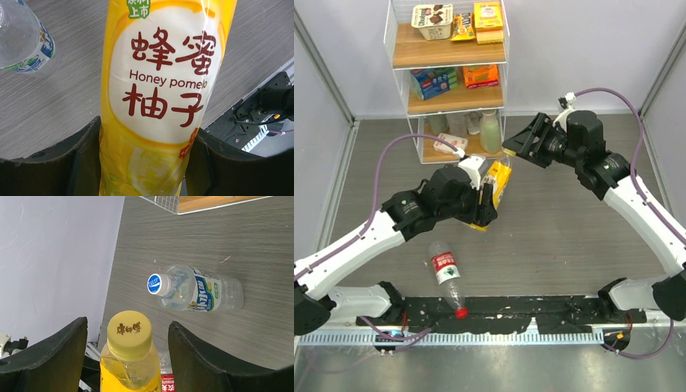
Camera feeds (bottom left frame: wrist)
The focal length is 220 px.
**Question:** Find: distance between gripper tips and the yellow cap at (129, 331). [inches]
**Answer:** 0.3 inches.

